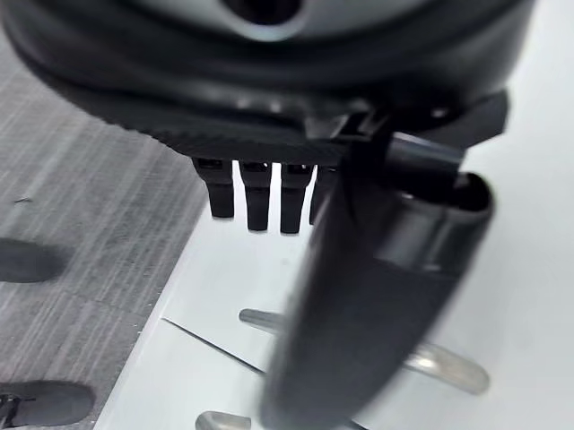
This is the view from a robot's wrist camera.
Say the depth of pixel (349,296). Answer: 0.062 metres.
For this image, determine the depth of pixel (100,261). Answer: 0.562 metres.
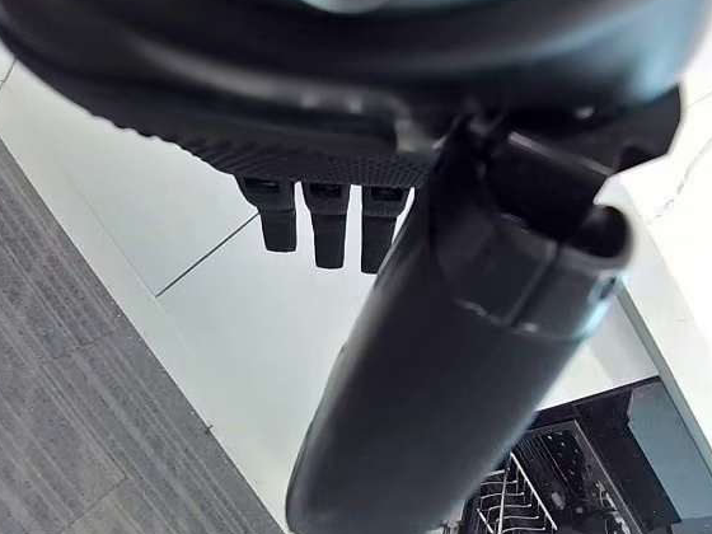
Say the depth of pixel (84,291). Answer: 0.781 metres.
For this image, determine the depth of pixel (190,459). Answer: 0.759 metres.
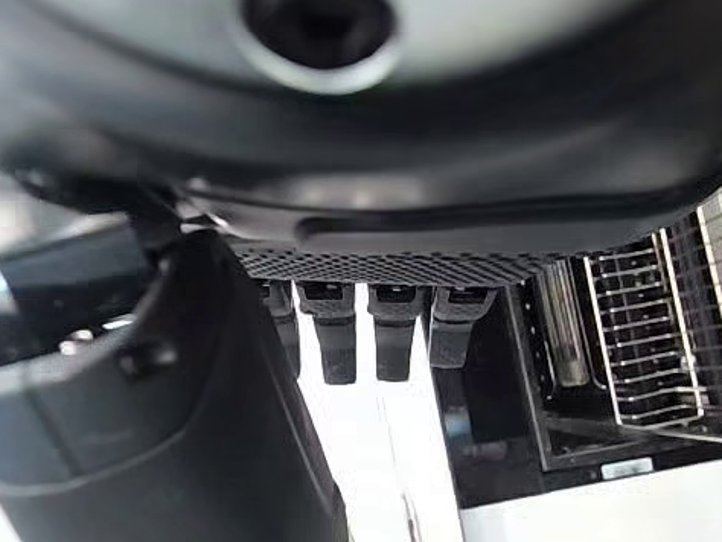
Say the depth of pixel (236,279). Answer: 0.066 metres.
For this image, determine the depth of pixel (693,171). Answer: 0.060 metres.
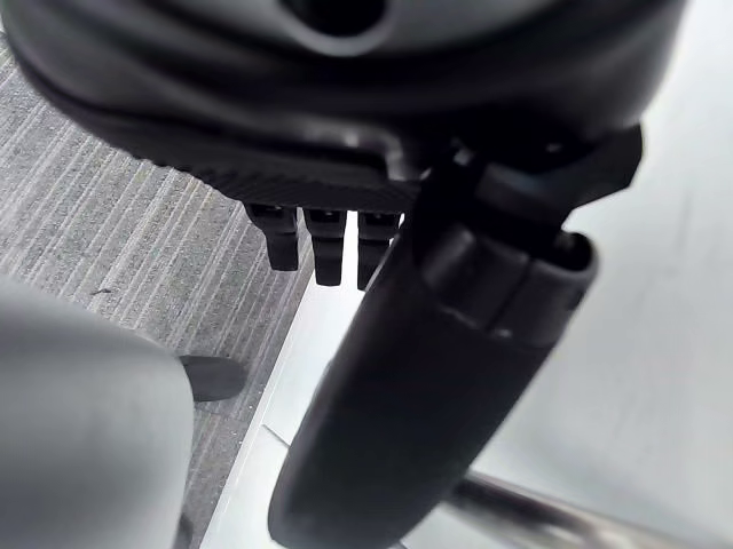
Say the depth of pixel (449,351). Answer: 0.054 metres.
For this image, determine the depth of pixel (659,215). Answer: 0.153 metres.
